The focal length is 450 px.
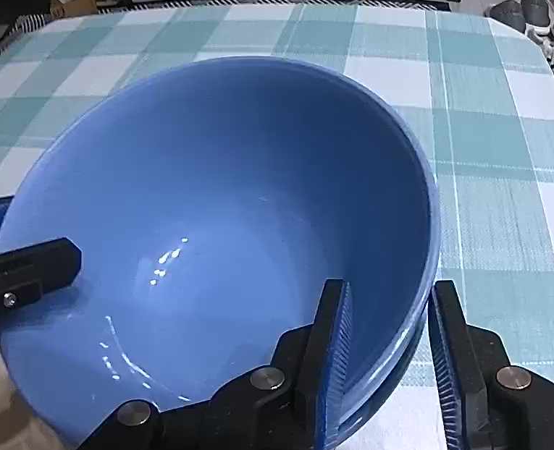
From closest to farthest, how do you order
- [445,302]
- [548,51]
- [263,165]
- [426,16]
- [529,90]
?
[445,302] < [263,165] < [529,90] < [426,16] < [548,51]

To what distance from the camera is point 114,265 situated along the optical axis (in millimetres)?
213

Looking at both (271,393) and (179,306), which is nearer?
(271,393)

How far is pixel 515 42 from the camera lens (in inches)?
17.10

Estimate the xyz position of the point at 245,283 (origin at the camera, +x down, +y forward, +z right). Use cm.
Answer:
(2.9, 21.9, -1.6)

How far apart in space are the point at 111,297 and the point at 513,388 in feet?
0.61

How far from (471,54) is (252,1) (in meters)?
1.49

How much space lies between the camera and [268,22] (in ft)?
1.59

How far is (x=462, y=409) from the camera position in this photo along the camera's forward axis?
0.07 m

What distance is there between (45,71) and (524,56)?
0.57 metres

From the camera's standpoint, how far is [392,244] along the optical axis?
0.532 ft

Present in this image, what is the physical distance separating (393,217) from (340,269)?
0.04m

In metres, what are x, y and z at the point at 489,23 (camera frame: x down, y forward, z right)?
(-0.252, 0.462, 0.256)

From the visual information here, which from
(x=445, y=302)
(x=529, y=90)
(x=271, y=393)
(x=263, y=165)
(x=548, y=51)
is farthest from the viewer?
(x=548, y=51)

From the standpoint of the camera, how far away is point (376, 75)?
403 mm

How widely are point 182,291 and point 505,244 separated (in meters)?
0.21

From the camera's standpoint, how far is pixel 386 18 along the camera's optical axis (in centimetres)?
47.8

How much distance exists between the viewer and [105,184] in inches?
8.32

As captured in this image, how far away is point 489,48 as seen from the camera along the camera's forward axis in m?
0.43

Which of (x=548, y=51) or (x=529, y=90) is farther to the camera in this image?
(x=548, y=51)

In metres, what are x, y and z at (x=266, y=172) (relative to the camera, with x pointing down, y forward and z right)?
(-0.026, 0.220, -0.005)

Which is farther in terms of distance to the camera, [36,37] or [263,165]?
[36,37]
